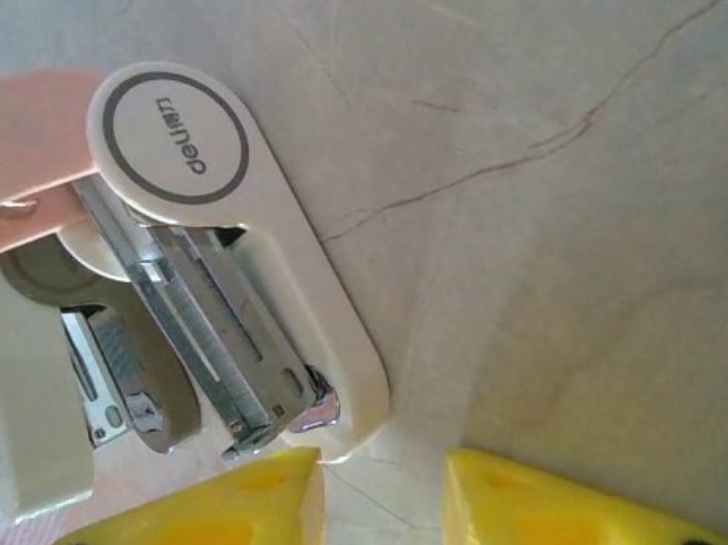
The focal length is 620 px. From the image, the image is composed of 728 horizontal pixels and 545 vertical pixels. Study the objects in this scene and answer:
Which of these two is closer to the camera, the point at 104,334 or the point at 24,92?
the point at 24,92

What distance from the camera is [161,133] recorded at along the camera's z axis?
0.086 metres

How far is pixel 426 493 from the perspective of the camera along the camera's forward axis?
100 mm

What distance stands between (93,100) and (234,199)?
0.075 ft

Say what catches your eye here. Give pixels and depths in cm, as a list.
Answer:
- stapler [213,292]: 9.1 cm

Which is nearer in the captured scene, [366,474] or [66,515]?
[366,474]

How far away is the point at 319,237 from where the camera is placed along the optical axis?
0.315 feet

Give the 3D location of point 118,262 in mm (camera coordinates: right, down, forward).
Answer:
(-39, -2, 99)

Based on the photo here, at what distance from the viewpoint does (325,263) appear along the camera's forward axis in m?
0.095

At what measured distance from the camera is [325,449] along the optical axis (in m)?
0.101

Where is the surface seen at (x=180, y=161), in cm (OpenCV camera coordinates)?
(-2.6, -1.6, 8.6)

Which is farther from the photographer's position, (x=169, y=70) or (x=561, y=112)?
(x=169, y=70)

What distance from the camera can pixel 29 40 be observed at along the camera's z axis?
146mm

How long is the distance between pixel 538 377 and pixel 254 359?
40mm

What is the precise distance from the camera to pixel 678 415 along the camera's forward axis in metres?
0.066

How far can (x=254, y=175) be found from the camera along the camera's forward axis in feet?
0.304

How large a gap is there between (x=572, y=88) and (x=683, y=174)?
0.53 inches

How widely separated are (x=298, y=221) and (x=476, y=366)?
0.112 feet
